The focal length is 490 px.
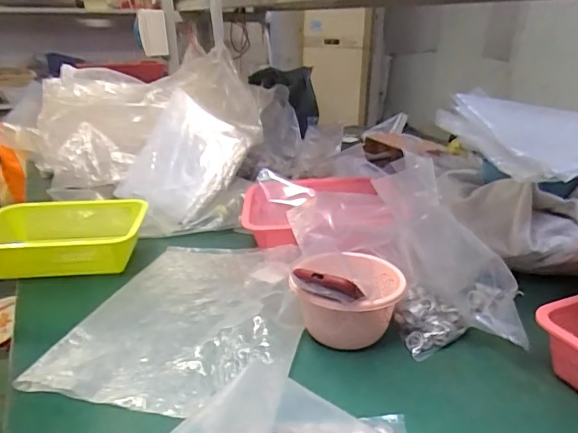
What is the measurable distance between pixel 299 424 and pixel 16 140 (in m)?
1.272

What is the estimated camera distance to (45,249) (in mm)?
786

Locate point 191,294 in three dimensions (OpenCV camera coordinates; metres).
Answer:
(-0.153, 0.124, 0.774)

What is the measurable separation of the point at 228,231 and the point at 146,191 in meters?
0.187

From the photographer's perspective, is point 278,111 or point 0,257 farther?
point 278,111

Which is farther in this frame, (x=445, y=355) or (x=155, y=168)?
(x=155, y=168)

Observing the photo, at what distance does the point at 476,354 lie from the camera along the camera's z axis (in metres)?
0.627

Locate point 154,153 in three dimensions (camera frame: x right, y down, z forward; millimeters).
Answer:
(-280, -129, 1028)

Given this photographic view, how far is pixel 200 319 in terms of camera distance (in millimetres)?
703

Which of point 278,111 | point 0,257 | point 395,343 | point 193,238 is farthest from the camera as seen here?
point 278,111

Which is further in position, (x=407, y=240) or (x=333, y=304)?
(x=407, y=240)

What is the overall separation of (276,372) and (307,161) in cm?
65.3

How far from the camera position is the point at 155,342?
0.645 m

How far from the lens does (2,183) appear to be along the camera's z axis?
161.3 cm

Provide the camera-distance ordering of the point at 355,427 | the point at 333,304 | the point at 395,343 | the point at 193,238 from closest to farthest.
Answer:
the point at 355,427
the point at 333,304
the point at 395,343
the point at 193,238

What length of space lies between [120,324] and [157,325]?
52 mm

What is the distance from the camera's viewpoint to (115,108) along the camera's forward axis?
42.94 inches

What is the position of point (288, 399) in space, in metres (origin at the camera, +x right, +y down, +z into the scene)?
(-0.001, 0.200, 0.526)

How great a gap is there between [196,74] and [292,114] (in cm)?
25.8

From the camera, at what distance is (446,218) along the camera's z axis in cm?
78.3

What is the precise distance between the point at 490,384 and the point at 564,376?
0.281 feet

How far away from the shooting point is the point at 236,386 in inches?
22.04

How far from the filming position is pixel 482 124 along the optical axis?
85.7 centimetres
